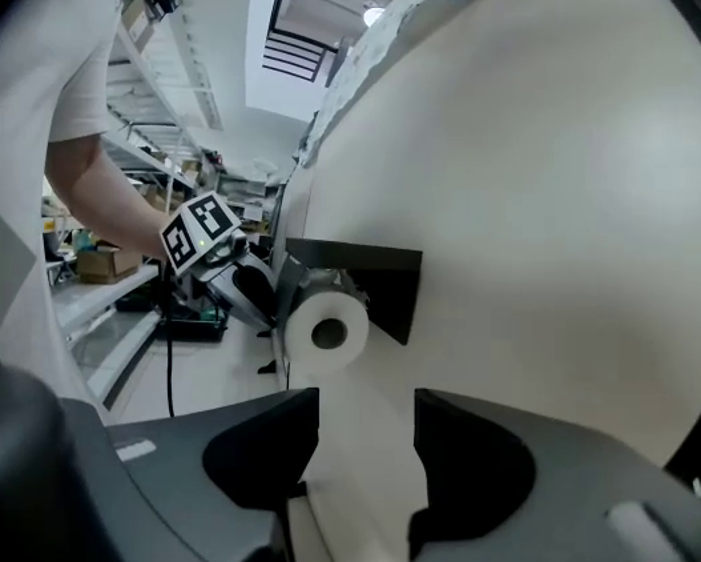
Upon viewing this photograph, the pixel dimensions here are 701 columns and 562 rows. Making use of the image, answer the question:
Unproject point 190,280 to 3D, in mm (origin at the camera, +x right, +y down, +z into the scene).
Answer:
(-195, -3, 211)

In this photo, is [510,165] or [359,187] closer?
[510,165]

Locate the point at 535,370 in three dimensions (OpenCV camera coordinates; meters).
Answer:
(0.109, 0.052, 0.085)

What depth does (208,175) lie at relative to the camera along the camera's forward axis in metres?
2.50

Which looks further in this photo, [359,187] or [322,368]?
[359,187]

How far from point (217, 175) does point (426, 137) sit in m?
3.86

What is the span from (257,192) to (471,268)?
375.6cm

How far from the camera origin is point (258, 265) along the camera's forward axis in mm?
294

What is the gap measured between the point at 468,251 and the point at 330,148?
0.61 m

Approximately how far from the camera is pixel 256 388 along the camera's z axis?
1237 mm

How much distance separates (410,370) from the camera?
0.18m

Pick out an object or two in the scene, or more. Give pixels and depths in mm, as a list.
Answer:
- white roll (327,332): 204 mm

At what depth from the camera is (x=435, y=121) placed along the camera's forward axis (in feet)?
0.57

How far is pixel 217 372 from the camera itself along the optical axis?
127.8 cm

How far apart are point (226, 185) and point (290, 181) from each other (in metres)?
2.00

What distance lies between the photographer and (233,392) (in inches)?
45.23

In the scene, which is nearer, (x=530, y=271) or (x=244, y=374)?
(x=530, y=271)

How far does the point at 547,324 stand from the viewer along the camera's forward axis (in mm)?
83
